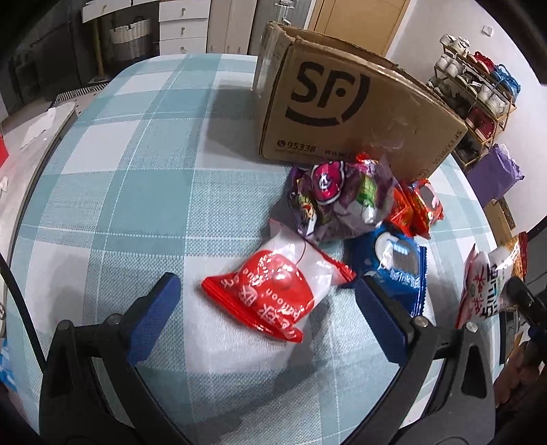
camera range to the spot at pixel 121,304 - 10.2 centimeters
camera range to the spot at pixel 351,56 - 10.0 centimeters
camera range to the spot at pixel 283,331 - 10.0 centimeters
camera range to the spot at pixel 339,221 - 12.4 centimeters
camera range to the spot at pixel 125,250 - 12.1 centimeters
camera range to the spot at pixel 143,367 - 8.5 centimeters
